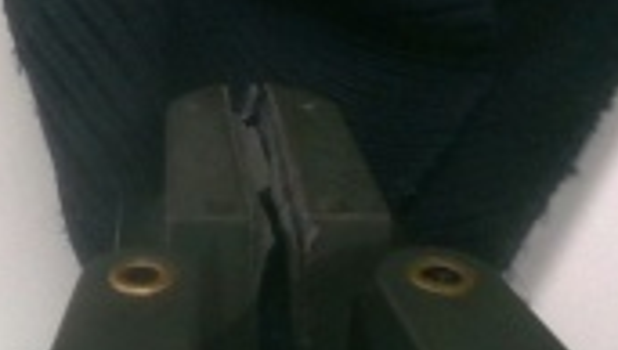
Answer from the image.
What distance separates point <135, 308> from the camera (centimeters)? Point <135, 308> sits about 6.7 centimeters away.
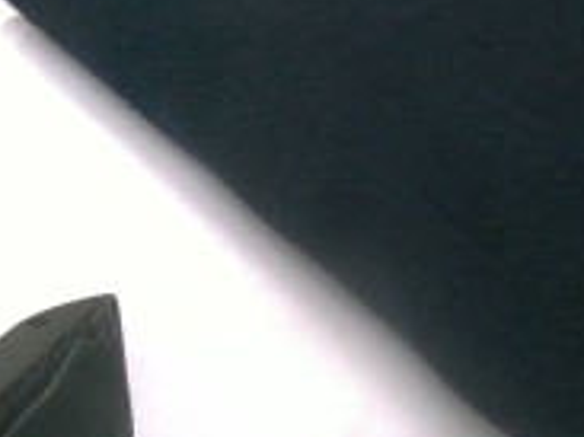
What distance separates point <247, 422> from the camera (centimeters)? Point <247, 422> sits about 15.1 centimeters away.
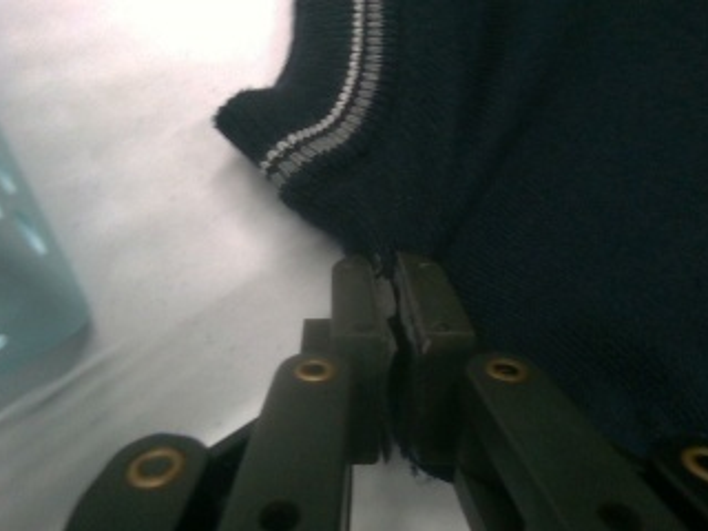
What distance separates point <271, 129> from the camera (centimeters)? Point <271, 129> sits about 10.9 centimeters away.
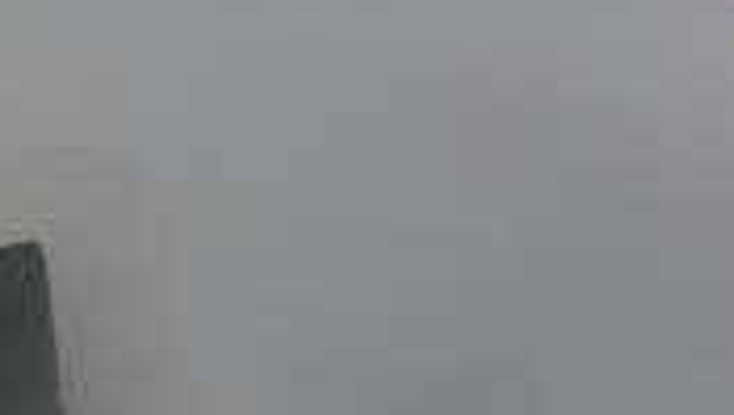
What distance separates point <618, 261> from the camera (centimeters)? Point <618, 261> sits about 23.8 centimeters away.
